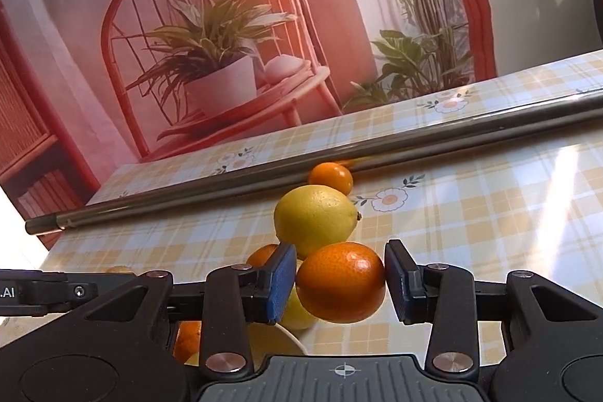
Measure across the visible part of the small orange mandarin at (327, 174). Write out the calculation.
True size ≈ 3.8 cm
Edges: (312, 170), (352, 182)
Size in pixels = √((352 - 312)² + (182 - 170)²) = 42 px
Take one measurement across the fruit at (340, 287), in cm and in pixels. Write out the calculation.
True size ≈ 2.7 cm
Edges: (340, 242), (340, 323)
Size in pixels = 323 - 242 = 81 px
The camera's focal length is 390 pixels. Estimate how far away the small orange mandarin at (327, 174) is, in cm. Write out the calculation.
Depth = focal length · true size / size in pixels = 390 · 3.8 / 42 = 35.3 cm
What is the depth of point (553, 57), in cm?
129.9
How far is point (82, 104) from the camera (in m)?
0.601
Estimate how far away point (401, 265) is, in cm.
11.1
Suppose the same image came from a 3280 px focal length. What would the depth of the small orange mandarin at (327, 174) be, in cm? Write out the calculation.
Depth = focal length · true size / size in pixels = 3280 · 3.8 / 42 = 296.8 cm
